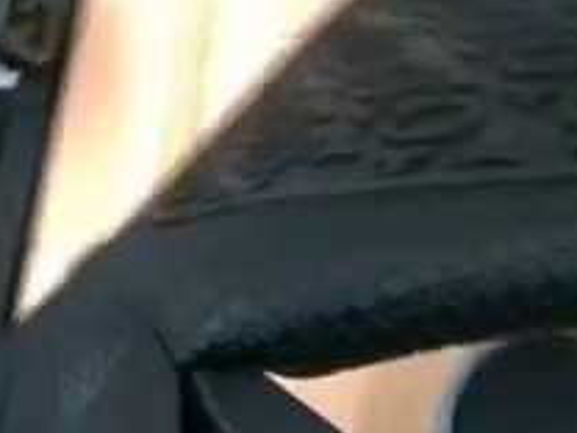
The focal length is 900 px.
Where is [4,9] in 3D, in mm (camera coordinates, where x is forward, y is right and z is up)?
(470, -154, 112)

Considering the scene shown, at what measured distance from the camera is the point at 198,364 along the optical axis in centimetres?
9.3

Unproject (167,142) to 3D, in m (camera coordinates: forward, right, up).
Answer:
(0.469, -0.064, 0.038)

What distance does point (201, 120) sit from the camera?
0.466m

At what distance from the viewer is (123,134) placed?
47.9cm

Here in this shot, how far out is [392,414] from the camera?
1.257ft

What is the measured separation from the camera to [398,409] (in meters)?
0.384

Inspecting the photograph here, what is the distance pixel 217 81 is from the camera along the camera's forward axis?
47.1 cm

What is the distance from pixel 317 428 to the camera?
78 mm

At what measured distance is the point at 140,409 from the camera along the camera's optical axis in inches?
3.11

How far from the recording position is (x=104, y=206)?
0.468 metres
